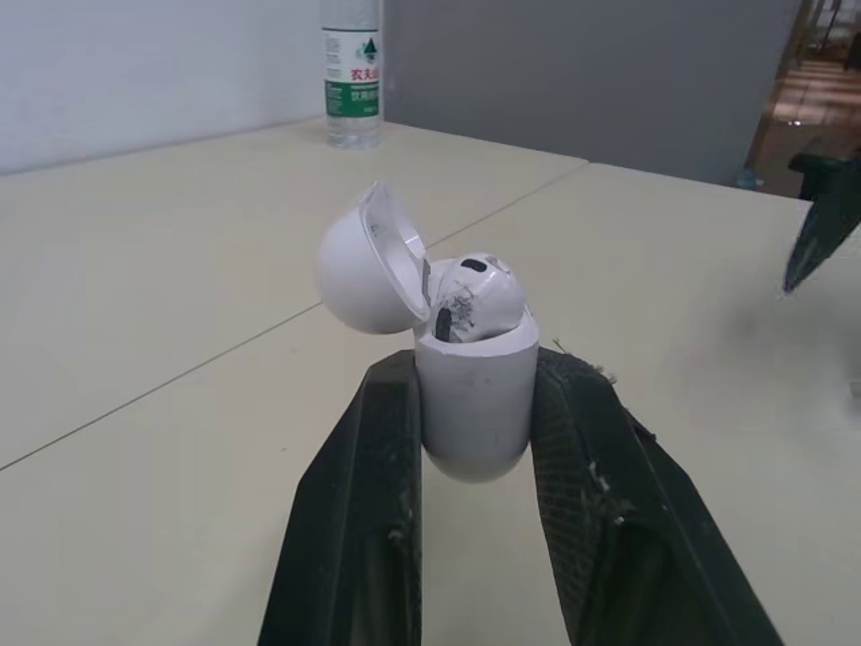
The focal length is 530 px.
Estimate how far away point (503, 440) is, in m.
0.08
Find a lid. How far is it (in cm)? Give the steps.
Pixel: (371, 265)
Endpoints: (339, 219), (409, 327)
Size in the image = √((409 - 339)² + (327 - 219)²) = 129 px
Actual size ≈ 1.9 cm
Distance from the camera = focal length · actual size / size in the image = 530 · 1.9 / 129 = 7.8 cm
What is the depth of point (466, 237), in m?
0.40
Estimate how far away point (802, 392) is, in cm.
24.7
